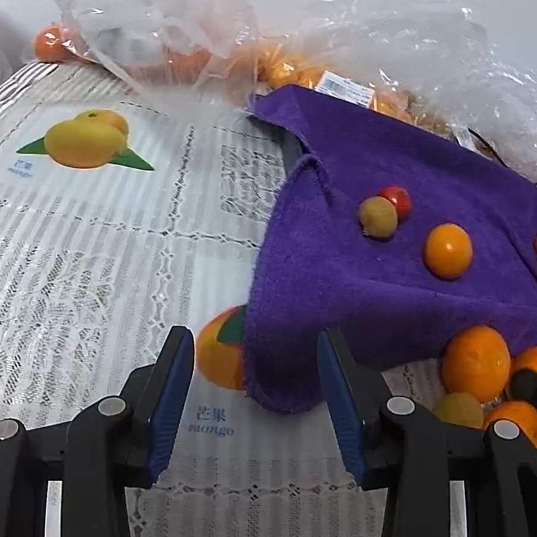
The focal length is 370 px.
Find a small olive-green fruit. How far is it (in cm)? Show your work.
Position in the image: (375, 213)
Edge pixels: (377, 196), (377, 238)
Span in the image = 238 - 196 = 42 px
Real span ≈ 2.6 cm
Distance = focal length * real span / span in the image = 370 * 2.6 / 42 = 22.9 cm
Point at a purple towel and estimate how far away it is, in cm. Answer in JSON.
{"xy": [319, 275], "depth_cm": 14.2}
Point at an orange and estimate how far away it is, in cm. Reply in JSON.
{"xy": [475, 366], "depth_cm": 14.4}
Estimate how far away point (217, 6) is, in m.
0.208
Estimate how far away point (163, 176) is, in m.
0.214
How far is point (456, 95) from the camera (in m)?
0.386
